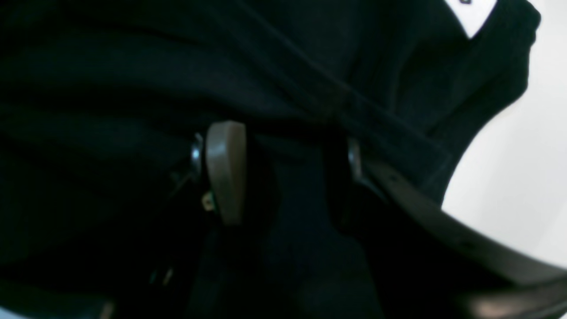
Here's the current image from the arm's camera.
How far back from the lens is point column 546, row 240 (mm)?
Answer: roughly 165 mm
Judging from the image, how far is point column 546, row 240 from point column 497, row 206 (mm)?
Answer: roughly 52 mm
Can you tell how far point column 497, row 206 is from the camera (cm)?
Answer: roughly 15.6 cm
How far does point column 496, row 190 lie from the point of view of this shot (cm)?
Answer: roughly 15.5 cm
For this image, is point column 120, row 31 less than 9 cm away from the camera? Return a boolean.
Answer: false
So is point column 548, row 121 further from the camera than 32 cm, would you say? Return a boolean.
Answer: false
